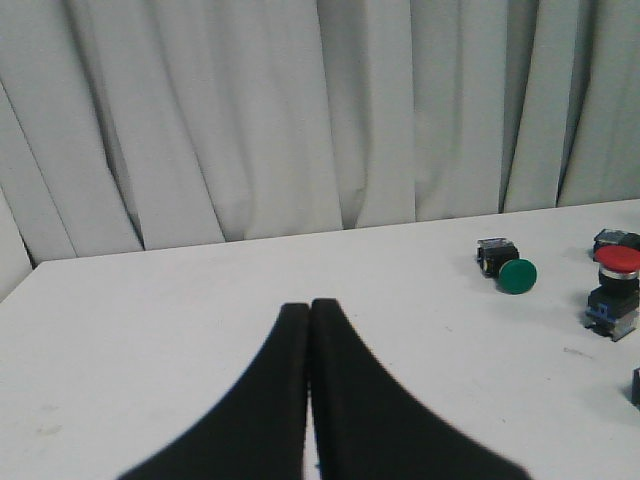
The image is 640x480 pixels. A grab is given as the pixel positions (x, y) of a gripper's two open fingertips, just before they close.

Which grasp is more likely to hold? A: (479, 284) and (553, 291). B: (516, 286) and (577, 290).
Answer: A

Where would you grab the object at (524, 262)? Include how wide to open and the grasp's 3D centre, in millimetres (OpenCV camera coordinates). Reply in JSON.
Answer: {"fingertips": [[486, 286], [546, 289]], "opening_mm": 57, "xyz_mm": [204, 73, 515]}

